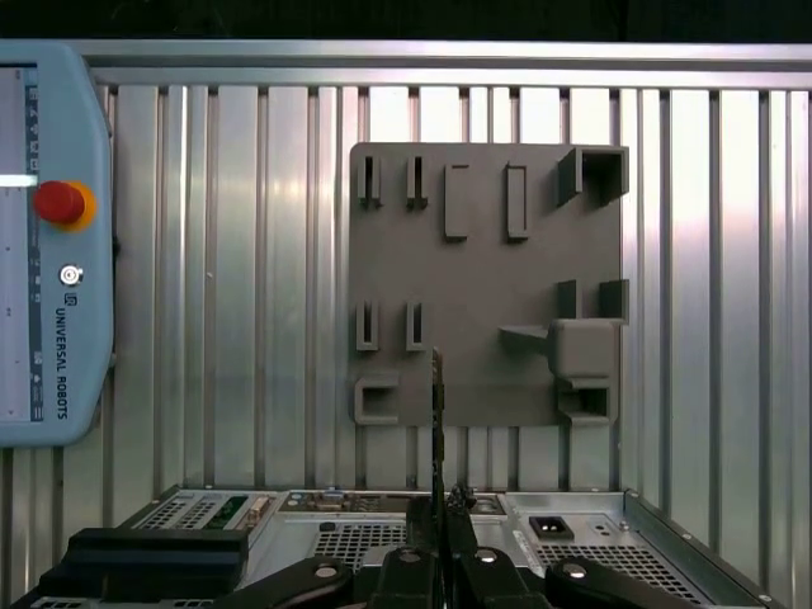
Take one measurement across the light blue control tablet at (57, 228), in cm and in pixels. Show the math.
Physical size ~ 28.8 cm
Endpoints: (57, 43), (57, 444)
Size in pixels = 444 - 43 = 401 px
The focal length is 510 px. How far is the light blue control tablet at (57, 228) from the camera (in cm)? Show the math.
Distance from the camera = focal length * physical size / size in pixels = 510 * 28.8 / 401 = 36.6 cm
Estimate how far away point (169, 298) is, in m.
0.39
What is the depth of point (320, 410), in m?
0.39
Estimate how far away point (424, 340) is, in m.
0.36
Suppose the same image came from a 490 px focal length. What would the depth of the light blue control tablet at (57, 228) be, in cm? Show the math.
Distance from the camera = focal length * physical size / size in pixels = 490 * 28.8 / 401 = 35.2 cm
